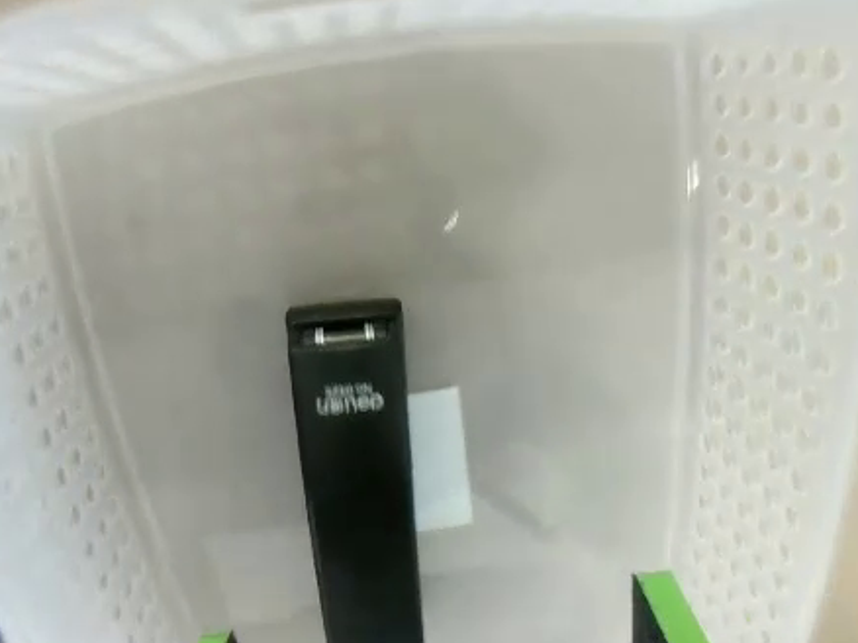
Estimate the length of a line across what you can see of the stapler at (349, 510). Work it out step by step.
Real span ≈ 2.7 cm
Opposite edges: (308, 513), (414, 506)
Span in pixels = sqrt((414 - 308)^2 + (513 - 506)^2) = 106 px
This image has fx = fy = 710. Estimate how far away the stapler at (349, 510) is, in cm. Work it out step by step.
Depth = focal length * real span / span in pixels = 710 * 2.7 / 106 = 18.1 cm
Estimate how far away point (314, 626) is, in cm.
25.0
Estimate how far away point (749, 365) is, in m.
0.19
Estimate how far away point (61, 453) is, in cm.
17.6
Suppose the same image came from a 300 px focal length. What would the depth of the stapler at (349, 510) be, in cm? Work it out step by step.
Depth = focal length * real span / span in pixels = 300 * 2.7 / 106 = 7.6 cm
